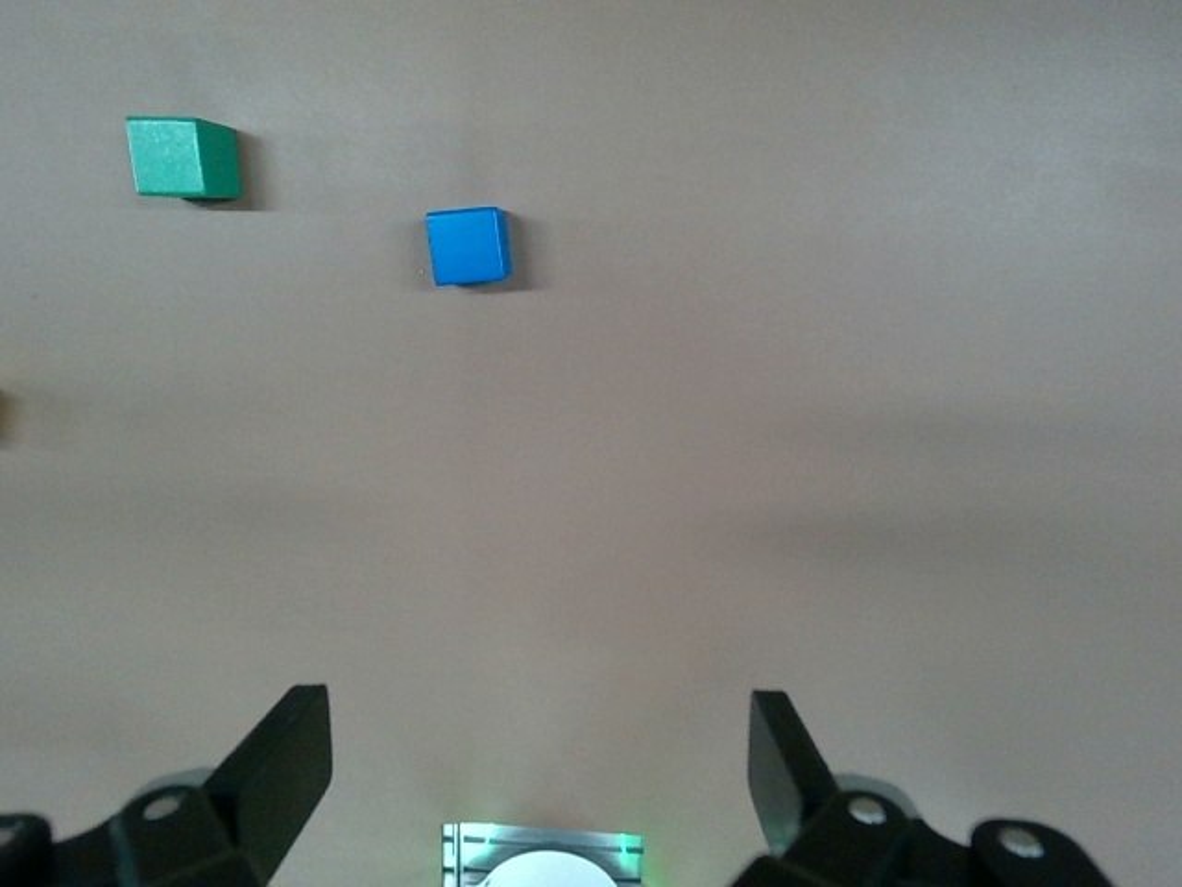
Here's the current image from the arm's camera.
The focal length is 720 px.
- Hey, how wide's the blue block at (x=470, y=239)? I need it in meters. Just the number.
= 0.053
